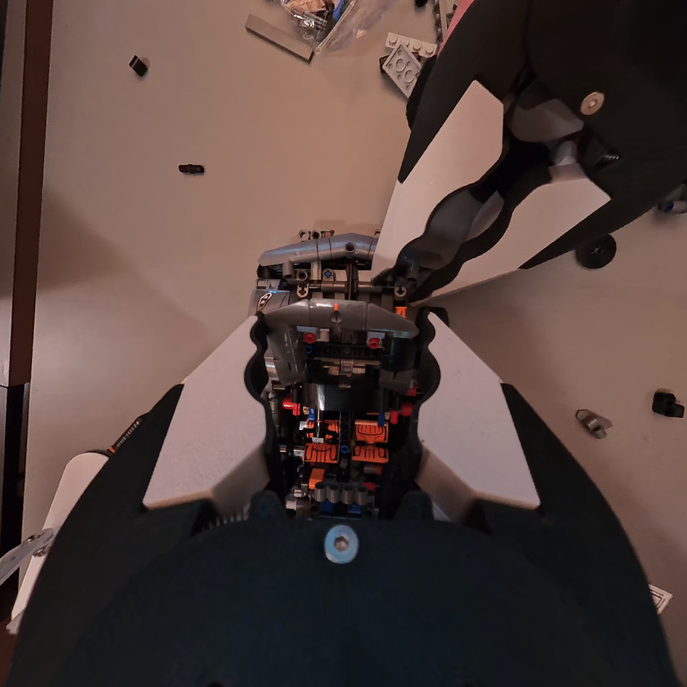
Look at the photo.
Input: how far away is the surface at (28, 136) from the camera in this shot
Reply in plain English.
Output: The camera sees the surface at (28, 136) at a depth of 215 millimeters.
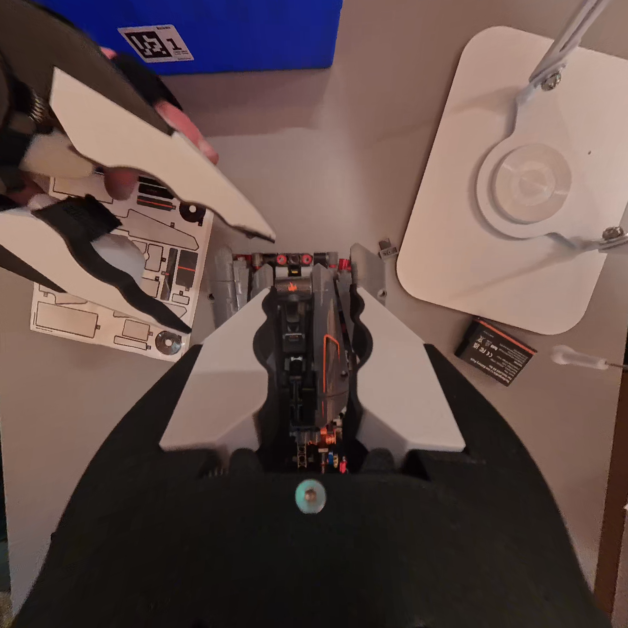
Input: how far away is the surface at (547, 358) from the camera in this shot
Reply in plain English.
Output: The camera sees the surface at (547, 358) at a depth of 238 millimeters.
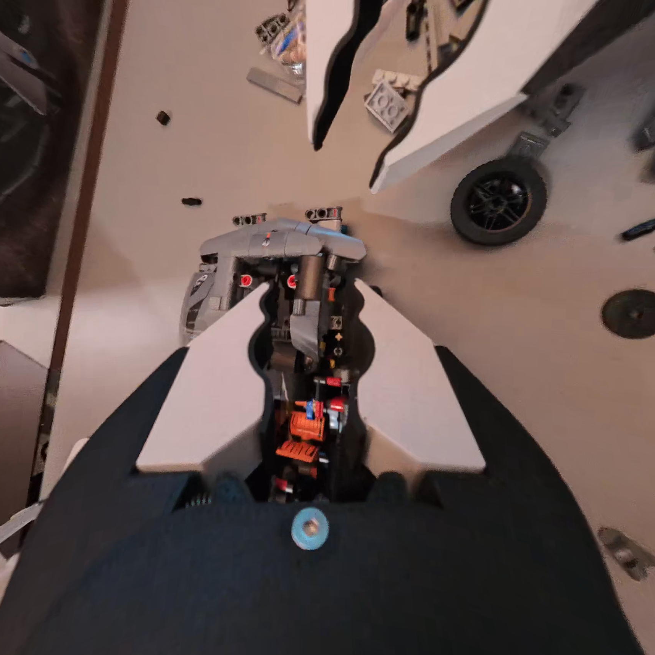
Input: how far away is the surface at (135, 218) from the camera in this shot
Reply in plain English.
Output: The camera sees the surface at (135, 218) at a depth of 257 millimeters.
